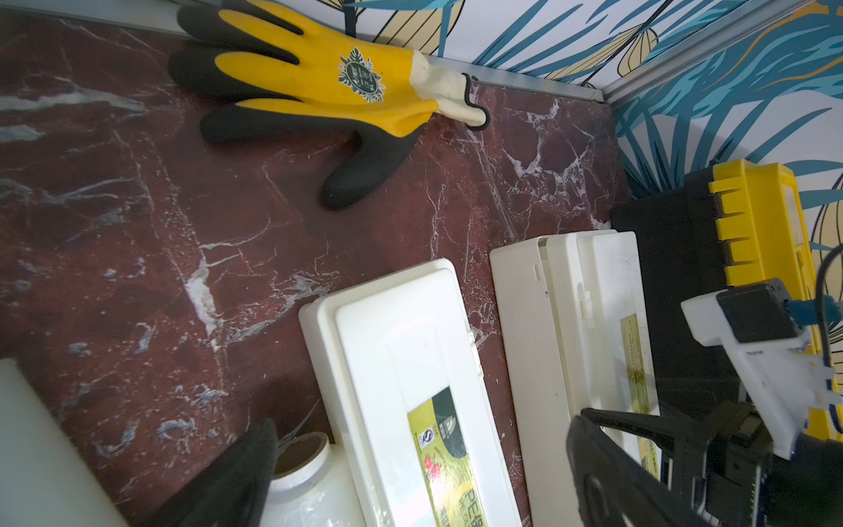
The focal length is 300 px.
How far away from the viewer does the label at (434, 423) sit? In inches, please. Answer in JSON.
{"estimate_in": 6.3}
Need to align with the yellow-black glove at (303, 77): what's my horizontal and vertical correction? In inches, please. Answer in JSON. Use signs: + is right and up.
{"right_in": -3.3, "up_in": 4.1}
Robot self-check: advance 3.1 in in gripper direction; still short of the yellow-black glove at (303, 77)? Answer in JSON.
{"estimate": true}
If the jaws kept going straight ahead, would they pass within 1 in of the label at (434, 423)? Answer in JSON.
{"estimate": false}
